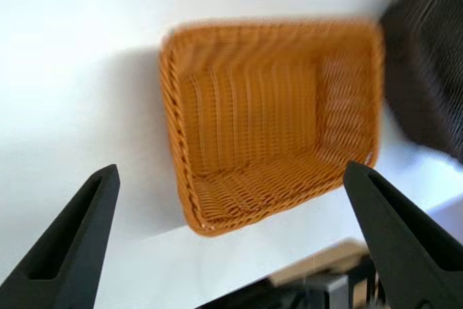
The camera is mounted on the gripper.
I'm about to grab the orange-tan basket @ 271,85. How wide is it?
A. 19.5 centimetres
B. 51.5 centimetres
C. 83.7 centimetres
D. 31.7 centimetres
A. 19.5 centimetres
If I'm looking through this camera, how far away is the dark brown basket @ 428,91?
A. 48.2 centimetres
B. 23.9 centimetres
A. 48.2 centimetres
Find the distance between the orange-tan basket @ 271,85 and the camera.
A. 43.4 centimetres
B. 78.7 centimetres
A. 43.4 centimetres
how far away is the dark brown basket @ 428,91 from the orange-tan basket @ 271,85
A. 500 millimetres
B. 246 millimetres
B. 246 millimetres
